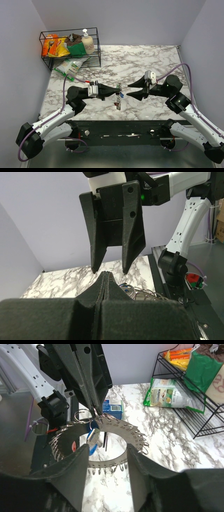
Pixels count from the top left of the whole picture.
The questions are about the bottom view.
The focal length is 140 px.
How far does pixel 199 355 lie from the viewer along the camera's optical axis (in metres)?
0.463

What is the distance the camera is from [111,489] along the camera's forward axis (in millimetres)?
418

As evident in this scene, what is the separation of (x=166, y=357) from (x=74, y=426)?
623 mm

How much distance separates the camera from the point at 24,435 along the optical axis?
0.530 m

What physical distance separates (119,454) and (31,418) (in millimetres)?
409

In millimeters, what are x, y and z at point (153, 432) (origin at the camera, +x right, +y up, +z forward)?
(166, -15, 564)

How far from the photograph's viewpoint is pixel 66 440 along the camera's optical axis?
0.184 m

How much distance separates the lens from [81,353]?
0.165m

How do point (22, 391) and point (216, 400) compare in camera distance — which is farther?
point (22, 391)

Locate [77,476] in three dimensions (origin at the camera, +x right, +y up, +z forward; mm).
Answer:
(-26, -35, 100)

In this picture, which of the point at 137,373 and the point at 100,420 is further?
the point at 137,373

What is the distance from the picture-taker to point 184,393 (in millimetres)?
575

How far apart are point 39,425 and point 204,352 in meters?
0.668

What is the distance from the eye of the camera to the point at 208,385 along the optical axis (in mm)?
479

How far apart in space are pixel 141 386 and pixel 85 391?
66.7 centimetres

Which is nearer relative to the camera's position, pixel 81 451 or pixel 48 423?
pixel 81 451

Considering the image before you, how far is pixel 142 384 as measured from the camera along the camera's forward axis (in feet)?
2.553
